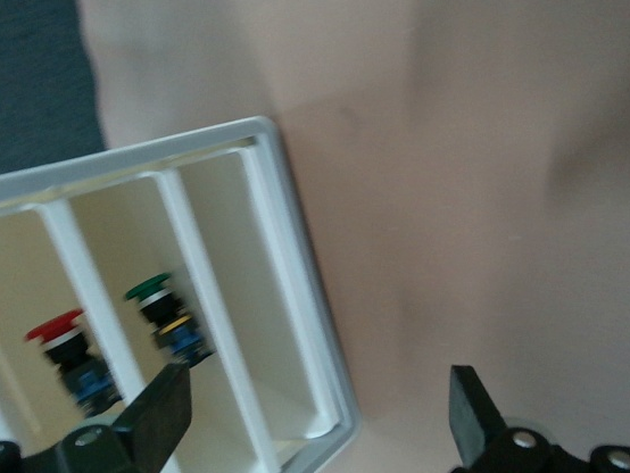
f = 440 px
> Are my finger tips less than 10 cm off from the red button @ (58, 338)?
no
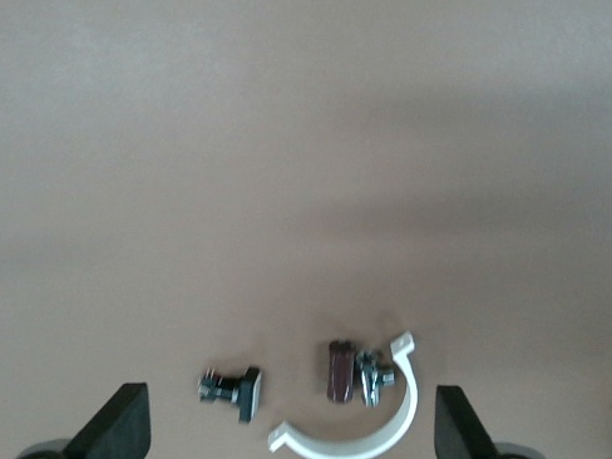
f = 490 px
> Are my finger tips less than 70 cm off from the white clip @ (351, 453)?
yes
